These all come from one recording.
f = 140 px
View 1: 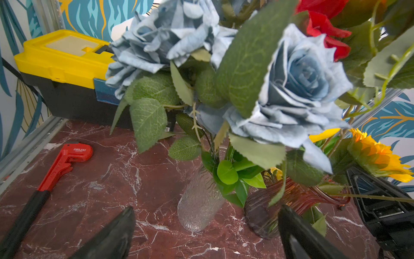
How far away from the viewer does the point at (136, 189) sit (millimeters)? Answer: Close to 348 mm.
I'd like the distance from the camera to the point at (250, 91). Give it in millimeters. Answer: Around 58 mm.
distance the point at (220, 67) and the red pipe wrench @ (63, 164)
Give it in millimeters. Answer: Around 414 mm, point to point.
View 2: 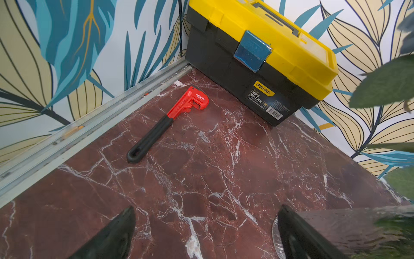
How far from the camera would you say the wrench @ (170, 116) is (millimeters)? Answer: Somewhere near 302 mm.
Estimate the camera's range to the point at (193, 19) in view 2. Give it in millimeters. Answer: Looks like 337 mm.
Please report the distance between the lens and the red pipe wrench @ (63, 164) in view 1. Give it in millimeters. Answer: 317 mm or so.
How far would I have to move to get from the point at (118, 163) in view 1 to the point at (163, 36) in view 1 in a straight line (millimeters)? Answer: Roughly 379 mm.
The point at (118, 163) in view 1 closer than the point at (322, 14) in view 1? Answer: nope
